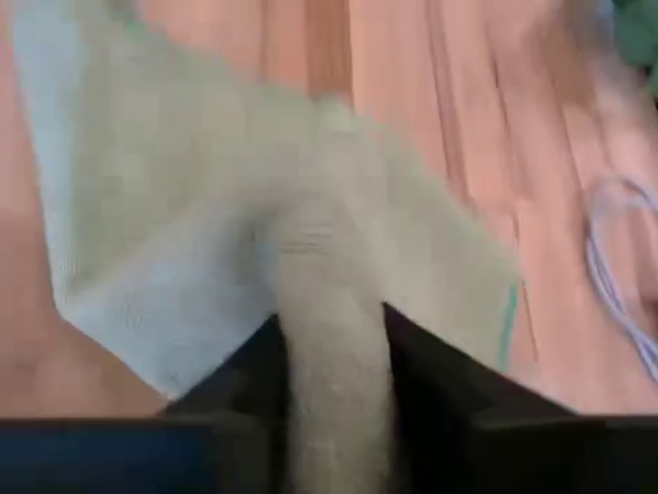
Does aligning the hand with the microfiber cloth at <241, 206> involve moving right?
no

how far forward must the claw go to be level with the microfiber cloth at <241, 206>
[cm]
8.8 cm

